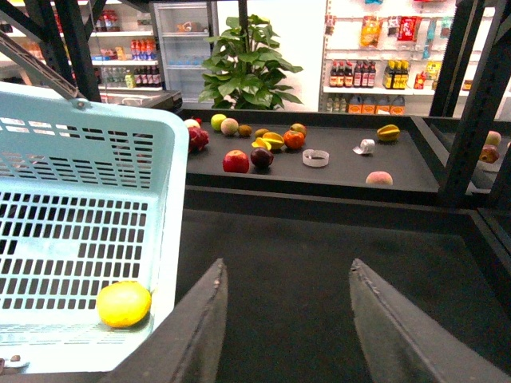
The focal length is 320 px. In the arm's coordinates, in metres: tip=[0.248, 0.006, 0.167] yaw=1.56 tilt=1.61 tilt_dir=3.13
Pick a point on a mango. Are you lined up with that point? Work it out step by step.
Mango: pixel (124, 303)
Spot straight below the gripper: below the picture
Offset right in the picture ~ -0.178 m
Offset up in the picture ~ 0.204 m
Picture right, in the arm's axes = (cos(yaw), sin(yaw)) = (cos(1.56), sin(1.56)) = (0.011, 1.000)
Picture up, in the arm's axes = (-sin(yaw), cos(yaw)) = (-1.000, 0.011)
Move = offset right * picture right + offset up * picture up = -0.178 * (0.011, 1.000) + 0.204 * (-1.000, 0.011) = (-0.206, -0.176) m
Target = tip + move = (0.248, 0.006) + (-0.206, -0.176) = (0.042, -0.170) m
Distance to move = sqrt((-0.206)**2 + (-0.176)**2) = 0.271 m
Lined up (within 0.02 m)? 0.271 >= 0.02, so no
